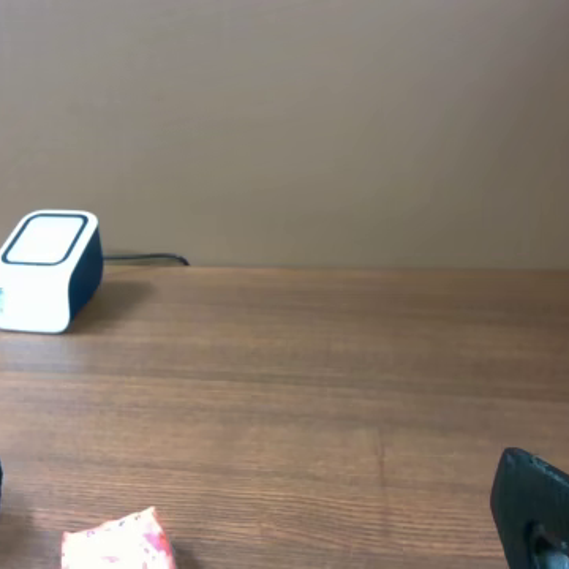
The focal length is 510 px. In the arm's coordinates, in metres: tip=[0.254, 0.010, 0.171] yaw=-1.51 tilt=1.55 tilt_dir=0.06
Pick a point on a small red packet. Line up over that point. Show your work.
Small red packet: at (127, 544)
Where the gripper would land: below the picture
Offset right in the picture ≈ -0.062 m
Offset up in the picture ≈ 0.102 m
Picture right, in the arm's axes = (cos(yaw), sin(yaw)) = (cos(-1.51), sin(-1.51)) = (0.061, -0.998)
Picture up, in the arm's axes = (-sin(yaw), cos(yaw)) = (0.998, 0.061)
Move = offset right × picture right + offset up × picture up = -0.062 × (0.061, -0.998) + 0.102 × (0.998, 0.061) = (0.098, 0.068) m
Target = tip + move = (0.254, 0.010) + (0.098, 0.068) = (0.352, 0.078) m
Distance to move = √(0.098² + 0.068²) = 0.119 m
Already lined up (within 0.02 m)? 0.119 ≥ 0.02, so no
